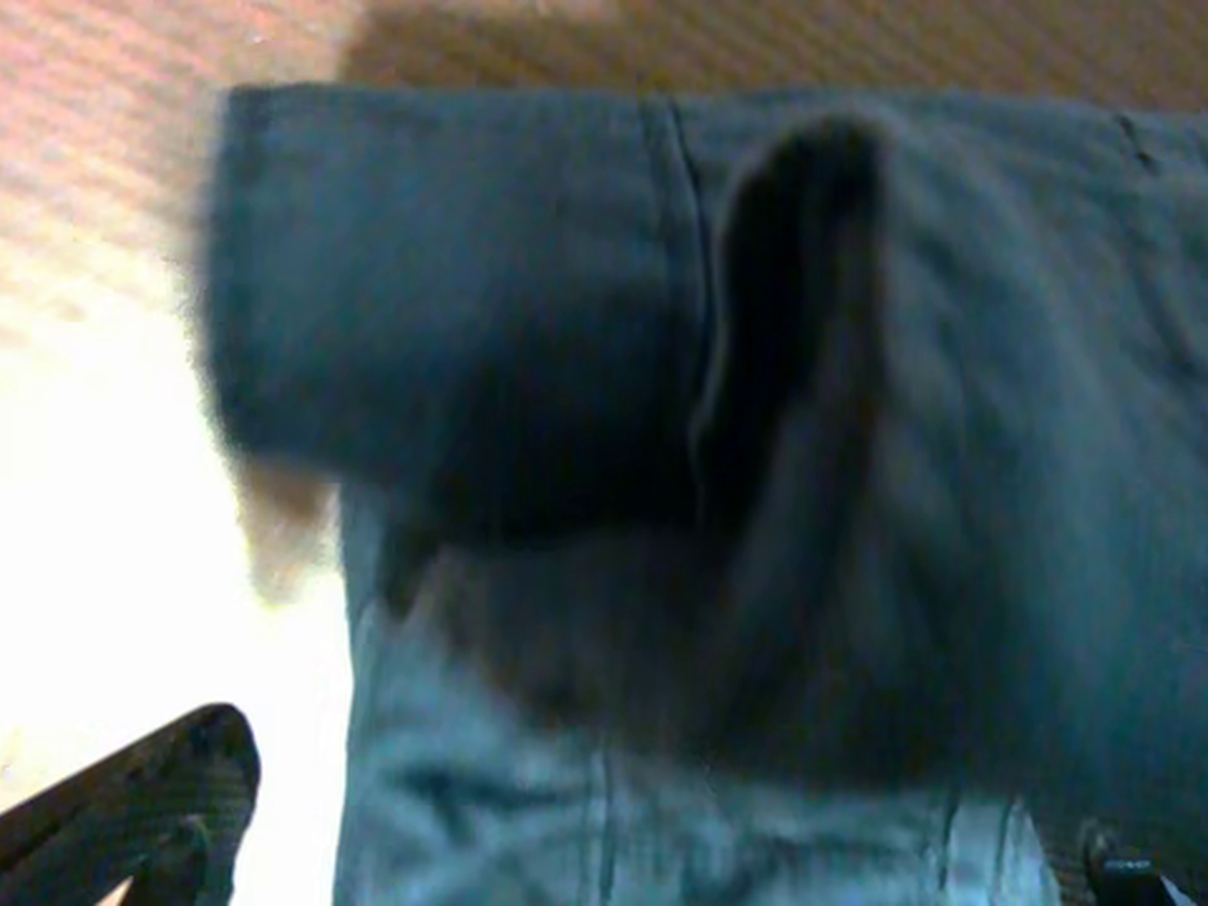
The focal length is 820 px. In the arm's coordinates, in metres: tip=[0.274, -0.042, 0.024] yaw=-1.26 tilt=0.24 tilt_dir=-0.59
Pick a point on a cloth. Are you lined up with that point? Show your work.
Cloth: pixel (1181, 262)
Spot straight below the gripper: (603, 629)
Gap right in the picture: about 0.086 m
Gap up in the picture: about 0.053 m
Picture right, in the arm's axes = (cos(yaw), sin(yaw)) = (cos(-1.26), sin(-1.26)) = (0.306, -0.952)
Picture up, in the arm's axes = (-sin(yaw), cos(yaw)) = (0.952, 0.306)
Move = gap right * picture right + gap up * picture up = 0.086 * (0.306, -0.952) + 0.053 * (0.952, 0.306) = (0.077, -0.066) m
New position = tip + move = (0.274, -0.042) + (0.077, -0.066) = (0.351, -0.108) m
Distance to move = sqrt(0.077^2 + (-0.066)^2) = 0.101 m
Lined up (within 0.02 m)? 0.101 >= 0.02, so no
